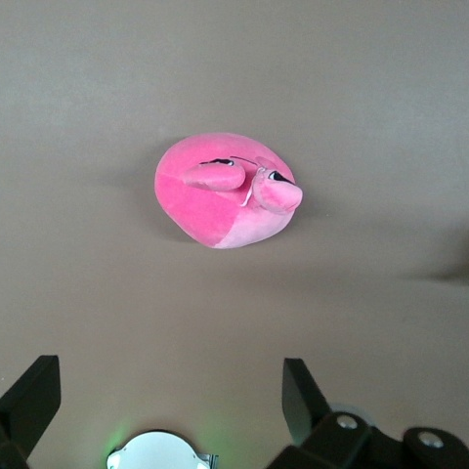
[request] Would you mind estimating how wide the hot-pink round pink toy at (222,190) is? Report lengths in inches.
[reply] 6.5 inches
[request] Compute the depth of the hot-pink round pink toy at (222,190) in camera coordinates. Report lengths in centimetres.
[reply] 38.8 centimetres
